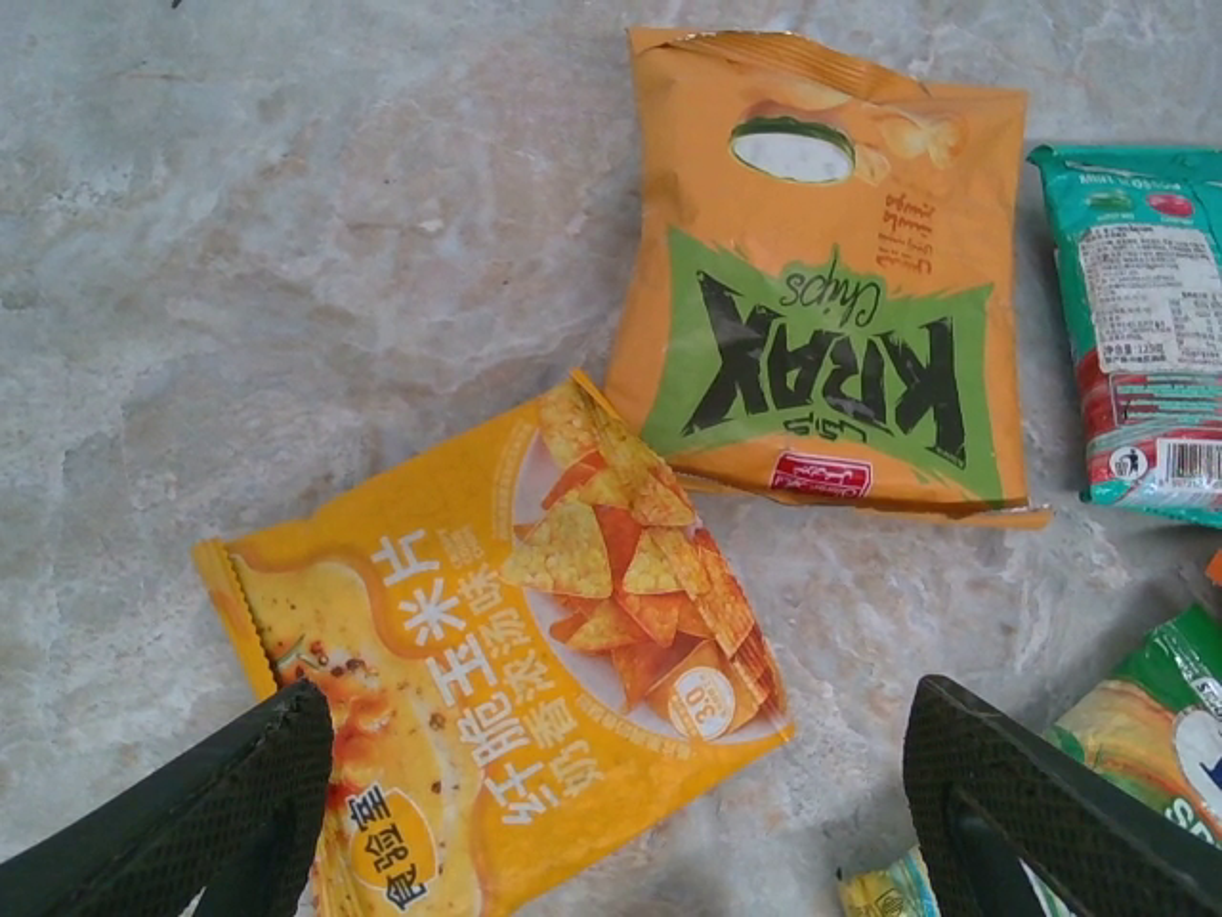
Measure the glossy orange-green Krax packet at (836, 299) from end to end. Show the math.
Physical size ≈ 16.0 cm
Edge pixels: (822, 501), (853, 57)
Size in pixels = sqrt((853 - 822)^2 + (501 - 57)^2) = 445 px
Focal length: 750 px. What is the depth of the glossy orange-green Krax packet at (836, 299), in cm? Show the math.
Distance = focal length * physical size / size in pixels = 750 * 16.0 / 445 = 27.0 cm
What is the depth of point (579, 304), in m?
0.275
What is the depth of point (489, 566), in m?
0.224
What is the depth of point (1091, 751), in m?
0.228
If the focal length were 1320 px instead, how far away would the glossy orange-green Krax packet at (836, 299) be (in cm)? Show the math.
Distance = focal length * physical size / size in pixels = 1320 * 16.0 / 445 = 47.5 cm
